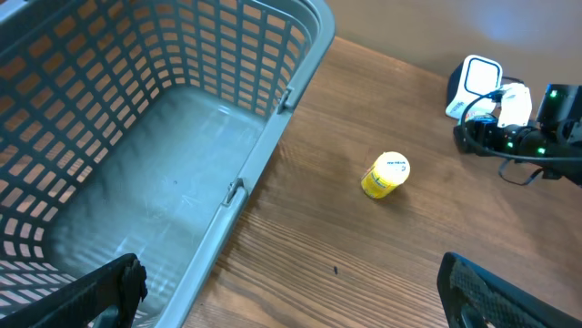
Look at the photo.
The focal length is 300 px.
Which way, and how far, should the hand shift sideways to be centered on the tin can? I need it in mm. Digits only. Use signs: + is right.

+153

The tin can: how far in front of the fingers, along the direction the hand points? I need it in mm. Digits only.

354

